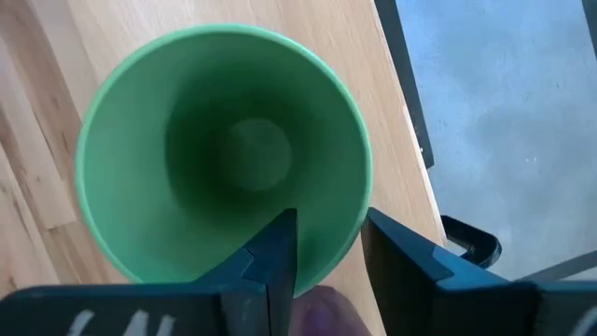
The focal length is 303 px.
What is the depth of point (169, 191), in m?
0.131
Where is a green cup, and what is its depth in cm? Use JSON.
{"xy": [214, 148], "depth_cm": 18.1}
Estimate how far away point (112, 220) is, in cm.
9.5
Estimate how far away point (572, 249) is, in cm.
137.5
